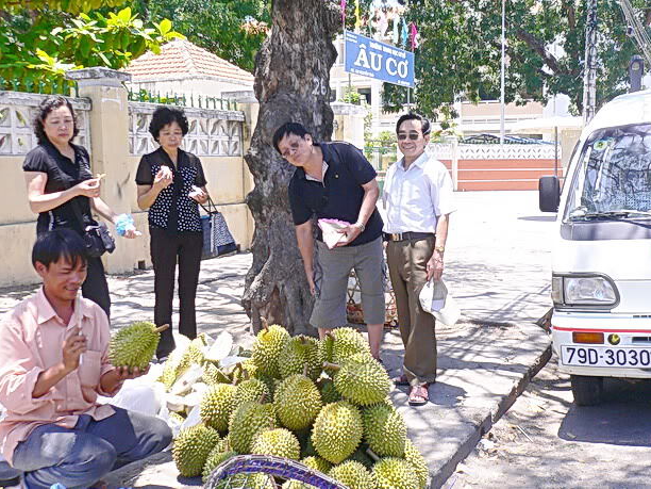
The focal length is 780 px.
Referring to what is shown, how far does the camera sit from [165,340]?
5681 mm

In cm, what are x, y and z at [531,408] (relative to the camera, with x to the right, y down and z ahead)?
(148, 117, 558)

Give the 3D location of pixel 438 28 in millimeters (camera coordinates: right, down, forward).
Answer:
(4525, -8625, 31056)

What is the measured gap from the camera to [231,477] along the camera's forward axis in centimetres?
315

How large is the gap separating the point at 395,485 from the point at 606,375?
2.02m

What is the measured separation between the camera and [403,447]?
3533 millimetres

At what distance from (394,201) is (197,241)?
1.49 metres

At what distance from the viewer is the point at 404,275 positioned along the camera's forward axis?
16.7 ft

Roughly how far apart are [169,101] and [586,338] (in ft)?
25.5

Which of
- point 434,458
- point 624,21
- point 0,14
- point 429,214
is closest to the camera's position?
point 434,458

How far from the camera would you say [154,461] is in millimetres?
4124

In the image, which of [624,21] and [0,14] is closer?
[0,14]

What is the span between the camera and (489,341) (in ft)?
22.4

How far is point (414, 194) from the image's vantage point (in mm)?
5042

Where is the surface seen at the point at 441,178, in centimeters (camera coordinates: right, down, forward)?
(75, -43, 503)

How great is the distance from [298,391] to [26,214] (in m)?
6.42

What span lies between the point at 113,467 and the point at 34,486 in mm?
337

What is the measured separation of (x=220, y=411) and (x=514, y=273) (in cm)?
777

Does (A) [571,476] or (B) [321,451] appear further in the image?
(A) [571,476]

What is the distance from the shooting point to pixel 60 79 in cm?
985

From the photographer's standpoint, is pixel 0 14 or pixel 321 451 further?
pixel 0 14

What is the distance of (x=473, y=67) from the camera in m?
32.8

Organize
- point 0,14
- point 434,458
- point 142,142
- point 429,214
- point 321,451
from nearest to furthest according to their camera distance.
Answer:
1. point 321,451
2. point 434,458
3. point 429,214
4. point 142,142
5. point 0,14
